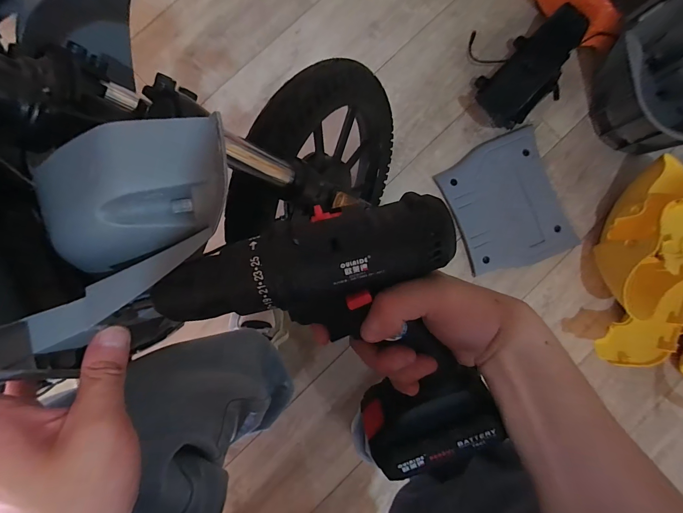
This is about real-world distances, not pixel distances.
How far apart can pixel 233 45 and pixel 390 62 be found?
0.348m

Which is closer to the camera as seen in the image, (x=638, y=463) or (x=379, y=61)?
(x=638, y=463)

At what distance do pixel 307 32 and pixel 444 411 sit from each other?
2.612 ft

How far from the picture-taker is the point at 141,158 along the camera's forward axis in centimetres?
19.3

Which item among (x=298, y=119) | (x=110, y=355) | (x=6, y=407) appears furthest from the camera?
(x=298, y=119)

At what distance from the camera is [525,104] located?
73.9 centimetres

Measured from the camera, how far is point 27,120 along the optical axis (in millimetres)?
197

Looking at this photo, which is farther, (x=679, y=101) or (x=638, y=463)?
(x=679, y=101)

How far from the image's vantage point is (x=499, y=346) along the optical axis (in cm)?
23.0

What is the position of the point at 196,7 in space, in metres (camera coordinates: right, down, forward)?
(-0.312, -0.535, 0.735)

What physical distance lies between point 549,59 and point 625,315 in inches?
21.69

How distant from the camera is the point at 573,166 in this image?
2.515 ft

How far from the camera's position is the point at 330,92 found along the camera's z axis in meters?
0.408

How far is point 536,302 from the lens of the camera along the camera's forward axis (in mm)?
792

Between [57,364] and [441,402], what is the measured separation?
25.6 cm

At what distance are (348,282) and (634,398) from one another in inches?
37.53

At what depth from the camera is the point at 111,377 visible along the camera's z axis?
191 millimetres

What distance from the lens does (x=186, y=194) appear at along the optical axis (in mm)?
204

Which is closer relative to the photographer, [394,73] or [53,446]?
[53,446]

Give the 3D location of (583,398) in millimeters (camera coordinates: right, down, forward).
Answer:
(149, 88, 211)

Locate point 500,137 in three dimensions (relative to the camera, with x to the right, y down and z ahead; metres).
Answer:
(0.352, -0.263, 0.757)

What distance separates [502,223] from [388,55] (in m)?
0.450

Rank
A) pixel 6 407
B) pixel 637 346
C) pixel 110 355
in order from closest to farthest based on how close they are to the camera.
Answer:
pixel 6 407, pixel 110 355, pixel 637 346
